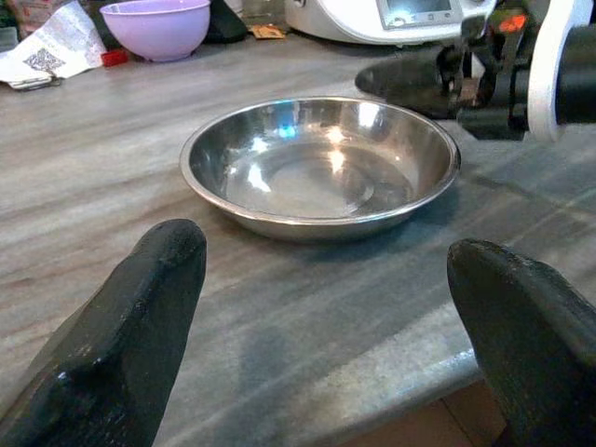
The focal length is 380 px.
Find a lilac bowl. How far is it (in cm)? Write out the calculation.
Position in the image: (160, 30)
Endpoints: (110, 30), (207, 30)
Size in pixels = 207 − 110 = 97 px
True size ≈ 11.8 cm
Distance = focal length × true size ÷ size in pixels = 380 × 11.8 ÷ 97 = 46.2 cm
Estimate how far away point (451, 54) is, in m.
0.223
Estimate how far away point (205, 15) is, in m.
0.490
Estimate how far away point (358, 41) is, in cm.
47.3
